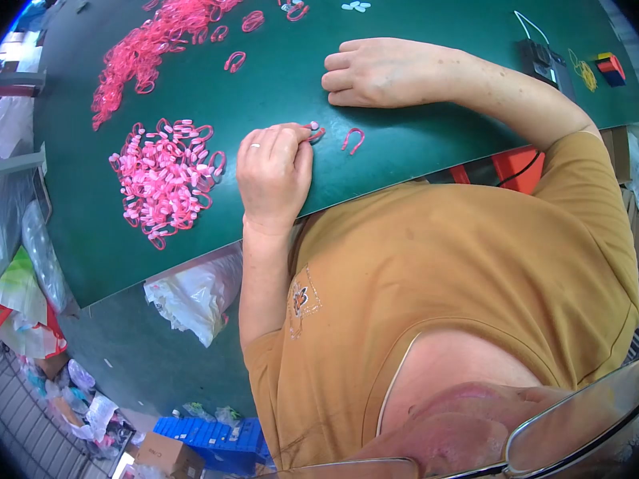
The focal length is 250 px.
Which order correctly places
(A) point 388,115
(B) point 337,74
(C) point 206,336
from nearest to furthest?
(B) point 337,74
(A) point 388,115
(C) point 206,336

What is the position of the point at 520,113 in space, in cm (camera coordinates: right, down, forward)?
(21.5, -13.7, 17.0)

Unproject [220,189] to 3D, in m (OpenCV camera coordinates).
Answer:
(-0.140, -0.071, 0.322)

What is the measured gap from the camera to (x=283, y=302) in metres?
0.34

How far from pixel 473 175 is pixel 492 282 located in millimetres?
1001

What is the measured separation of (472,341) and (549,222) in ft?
0.42

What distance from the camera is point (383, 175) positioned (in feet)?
1.03

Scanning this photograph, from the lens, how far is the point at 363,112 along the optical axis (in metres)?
0.29

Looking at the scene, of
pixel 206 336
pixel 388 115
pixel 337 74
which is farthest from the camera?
pixel 206 336

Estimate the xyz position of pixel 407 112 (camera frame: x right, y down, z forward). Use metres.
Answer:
(0.121, -0.177, 0.292)

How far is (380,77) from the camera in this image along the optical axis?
194 mm

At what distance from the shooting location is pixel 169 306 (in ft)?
2.12

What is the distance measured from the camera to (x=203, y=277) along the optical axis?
810 millimetres

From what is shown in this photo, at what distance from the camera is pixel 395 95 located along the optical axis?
20.3cm

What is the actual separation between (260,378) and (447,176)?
43.33 inches

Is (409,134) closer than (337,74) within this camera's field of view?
No

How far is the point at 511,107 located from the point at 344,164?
0.727 ft

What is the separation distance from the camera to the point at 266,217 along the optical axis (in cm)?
27.7

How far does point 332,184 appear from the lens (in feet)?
1.04

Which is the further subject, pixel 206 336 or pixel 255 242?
pixel 206 336

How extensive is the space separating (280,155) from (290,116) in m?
0.09

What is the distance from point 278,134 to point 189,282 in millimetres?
741
